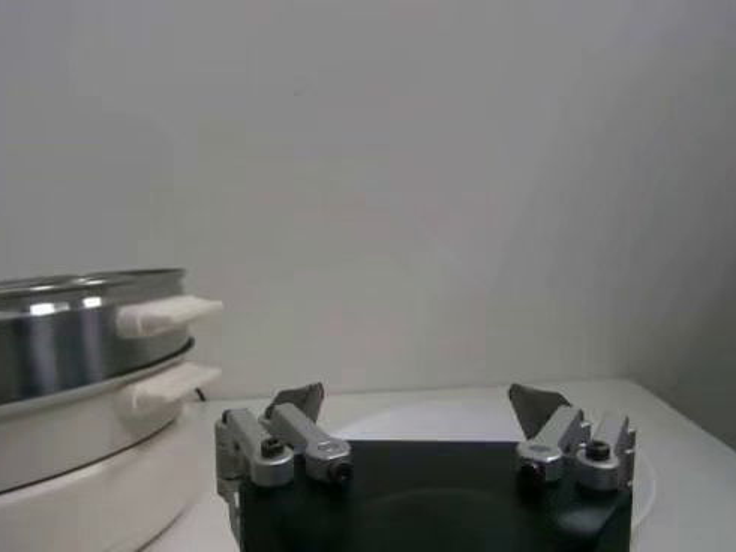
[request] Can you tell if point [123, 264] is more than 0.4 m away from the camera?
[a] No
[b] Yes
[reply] b
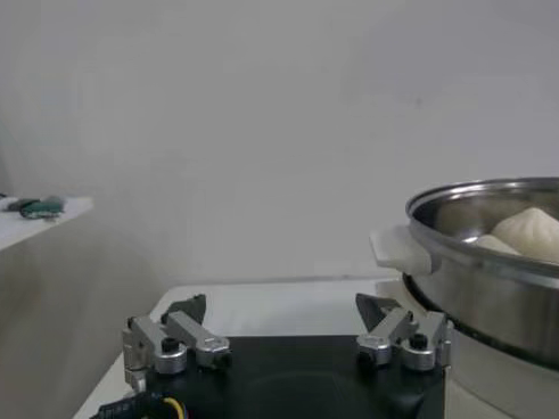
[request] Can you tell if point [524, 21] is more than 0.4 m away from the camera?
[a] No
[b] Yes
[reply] b
